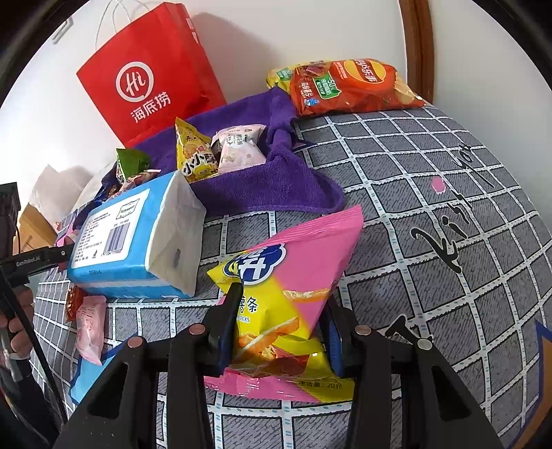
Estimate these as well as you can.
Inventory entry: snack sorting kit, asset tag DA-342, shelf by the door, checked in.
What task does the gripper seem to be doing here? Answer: It seems to be picking up or setting down a pink and yellow snack bag on a patterned fabric surface.
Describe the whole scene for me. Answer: A black gripper is at a crinkled pink and yellow bag lying on a dark grey fabric with a white dotted diamond pattern. Behind it are a blue and white package, a purple cloth or bag with snack packets on it, a red bag with white print, and an orange packet. Part of another black gripper and a hand can be seen at the left edge.
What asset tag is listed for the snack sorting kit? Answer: DA-342
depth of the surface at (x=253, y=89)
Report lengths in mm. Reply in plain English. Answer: Looking through the camera, the surface at (x=253, y=89) is about 387 millimetres away.
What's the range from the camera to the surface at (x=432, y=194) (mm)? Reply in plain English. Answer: The camera sees the surface at (x=432, y=194) at a depth of 144 millimetres.
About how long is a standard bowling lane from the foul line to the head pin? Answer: 60 feet, or about 18 metres
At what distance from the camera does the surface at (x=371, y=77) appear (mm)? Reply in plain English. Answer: The surface at (x=371, y=77) lies at roughly 217 millimetres from the camera.
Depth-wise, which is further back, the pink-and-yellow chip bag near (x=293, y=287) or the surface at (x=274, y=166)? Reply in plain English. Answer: Of the pink-and-yellow chip bag near (x=293, y=287) and the surface at (x=274, y=166), the one with the larger depth is the surface at (x=274, y=166).
